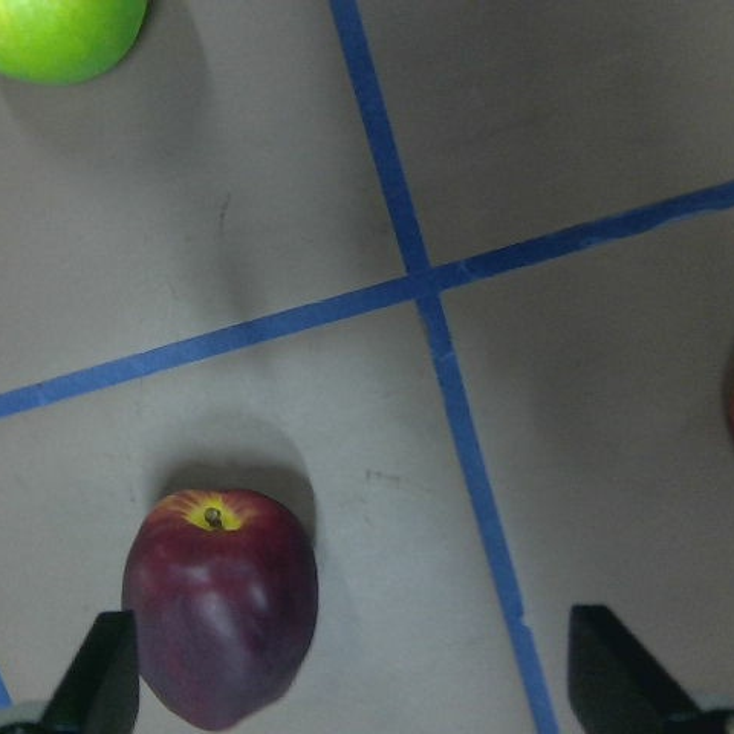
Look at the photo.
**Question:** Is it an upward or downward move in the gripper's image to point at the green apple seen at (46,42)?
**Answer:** It's up.

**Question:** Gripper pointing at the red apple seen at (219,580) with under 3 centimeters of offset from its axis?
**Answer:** No.

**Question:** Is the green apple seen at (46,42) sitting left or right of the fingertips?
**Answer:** Should be left.

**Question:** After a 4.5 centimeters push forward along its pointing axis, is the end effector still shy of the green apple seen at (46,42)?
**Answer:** Yes.

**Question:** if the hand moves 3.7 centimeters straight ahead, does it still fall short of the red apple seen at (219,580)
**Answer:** Yes.

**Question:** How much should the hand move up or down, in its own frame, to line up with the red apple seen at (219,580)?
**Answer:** The gripper should go 2.3 centimeters down.

